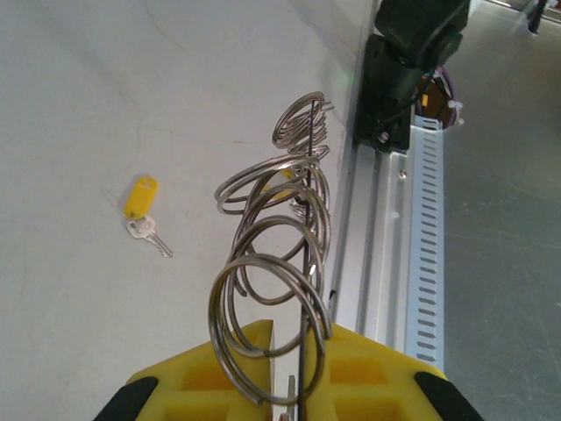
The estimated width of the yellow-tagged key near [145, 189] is 2.3 cm.
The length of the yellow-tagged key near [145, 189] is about 4.7 cm.
